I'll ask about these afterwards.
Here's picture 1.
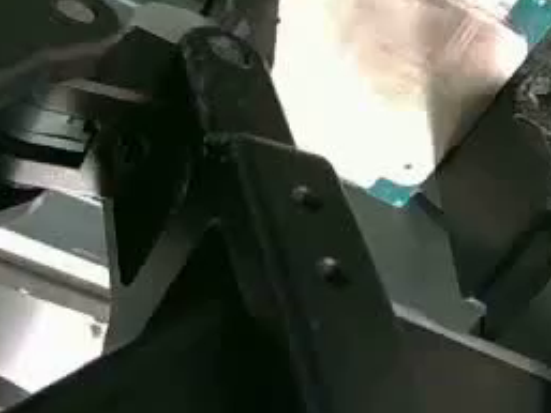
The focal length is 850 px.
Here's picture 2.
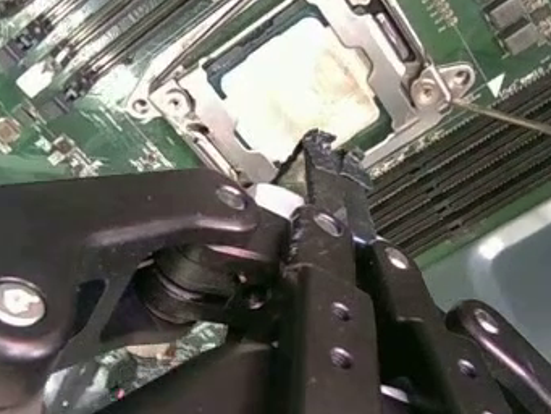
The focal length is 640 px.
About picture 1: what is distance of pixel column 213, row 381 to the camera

I'd estimate 7.3 cm.

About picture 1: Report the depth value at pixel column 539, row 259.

It's 11.8 cm away.

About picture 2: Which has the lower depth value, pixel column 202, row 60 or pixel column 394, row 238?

Pixel column 202, row 60 is nearer.

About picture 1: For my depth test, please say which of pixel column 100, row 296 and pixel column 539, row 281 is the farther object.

Pixel column 100, row 296, by depth.

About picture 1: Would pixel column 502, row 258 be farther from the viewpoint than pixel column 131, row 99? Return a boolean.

True

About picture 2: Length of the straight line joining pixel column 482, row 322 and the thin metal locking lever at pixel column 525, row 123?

About 12.9 cm, straight-line.

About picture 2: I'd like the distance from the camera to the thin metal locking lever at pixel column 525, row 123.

The thin metal locking lever at pixel column 525, row 123 sits about 22.2 cm away.

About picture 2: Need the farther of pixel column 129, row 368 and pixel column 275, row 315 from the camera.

I'd go with pixel column 129, row 368.

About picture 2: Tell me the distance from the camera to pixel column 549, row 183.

23.9 cm.

